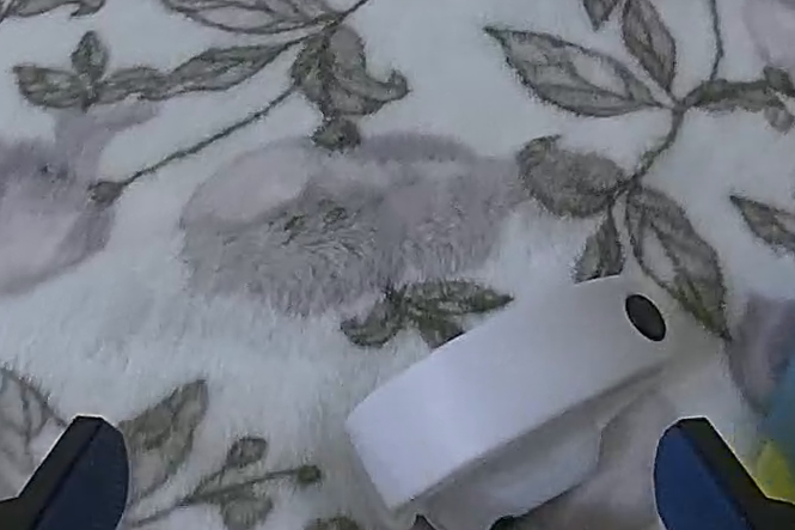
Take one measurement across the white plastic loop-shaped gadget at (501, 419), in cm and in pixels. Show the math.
True size ≈ 5.9 cm
Opposite edges: (377, 494), (665, 322)
Size in the image = √((665 − 377)² + (494 − 322)²) = 335 px
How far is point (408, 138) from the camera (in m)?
0.186
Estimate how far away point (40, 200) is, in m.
0.179
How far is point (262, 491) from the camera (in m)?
0.145
